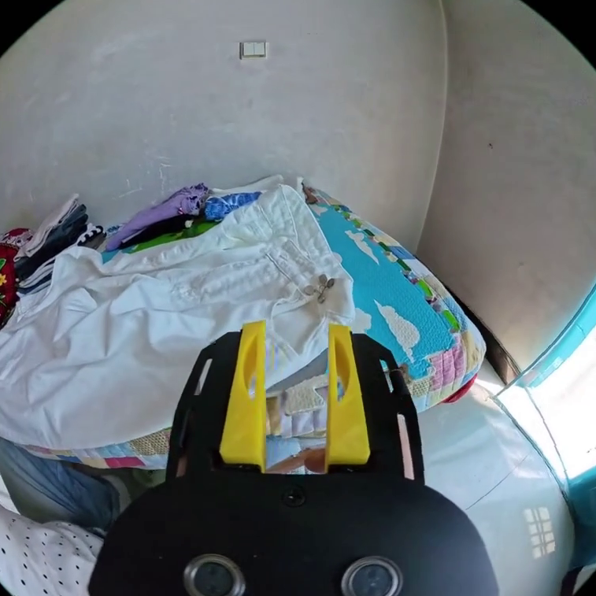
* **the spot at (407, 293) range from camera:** 40.3 cm
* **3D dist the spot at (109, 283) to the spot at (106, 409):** 32.9 cm
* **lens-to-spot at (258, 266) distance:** 42.5 cm
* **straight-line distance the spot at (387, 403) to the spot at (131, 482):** 102.6 cm
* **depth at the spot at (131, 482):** 49.8 cm
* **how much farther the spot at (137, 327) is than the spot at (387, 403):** 23.9 cm
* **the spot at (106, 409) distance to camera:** 21.5 cm
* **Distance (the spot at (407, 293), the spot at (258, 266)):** 29.3 cm
